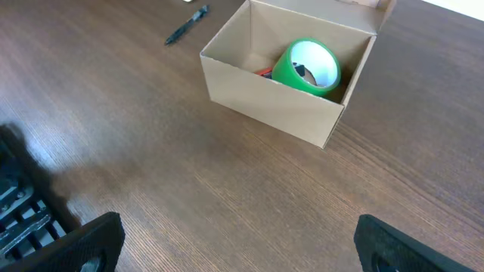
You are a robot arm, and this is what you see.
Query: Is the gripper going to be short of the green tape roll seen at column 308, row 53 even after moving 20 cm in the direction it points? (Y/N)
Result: Y
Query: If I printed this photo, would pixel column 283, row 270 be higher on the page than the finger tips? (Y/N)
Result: N
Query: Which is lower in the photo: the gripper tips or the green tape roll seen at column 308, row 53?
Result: the gripper tips
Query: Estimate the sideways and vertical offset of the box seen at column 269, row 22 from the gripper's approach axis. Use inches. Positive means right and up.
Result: [1.8, 2.9]
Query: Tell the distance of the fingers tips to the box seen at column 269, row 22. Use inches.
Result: 14.8
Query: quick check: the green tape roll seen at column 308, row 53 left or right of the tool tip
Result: right
